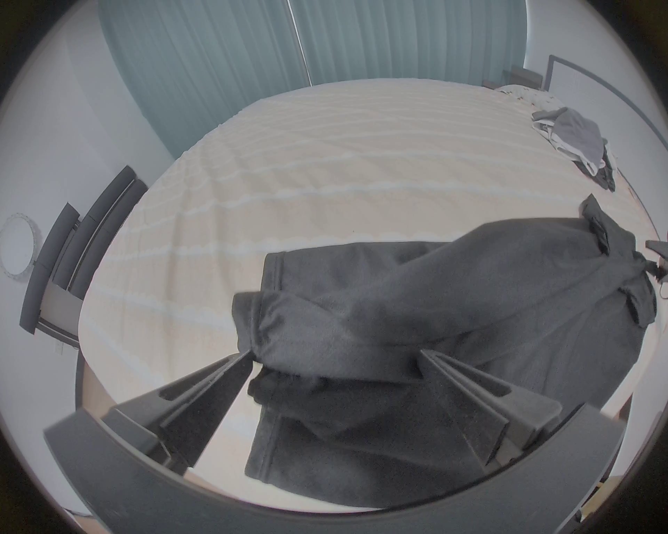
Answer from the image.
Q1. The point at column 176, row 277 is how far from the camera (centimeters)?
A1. 17.2 centimeters

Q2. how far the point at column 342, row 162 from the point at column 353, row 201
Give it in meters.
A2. 0.084 meters

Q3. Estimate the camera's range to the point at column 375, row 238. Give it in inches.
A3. 6.0 inches

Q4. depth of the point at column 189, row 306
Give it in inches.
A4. 5.9 inches

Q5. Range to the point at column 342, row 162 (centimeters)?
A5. 22.2 centimeters

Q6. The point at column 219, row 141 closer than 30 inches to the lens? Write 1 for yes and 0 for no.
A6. 1

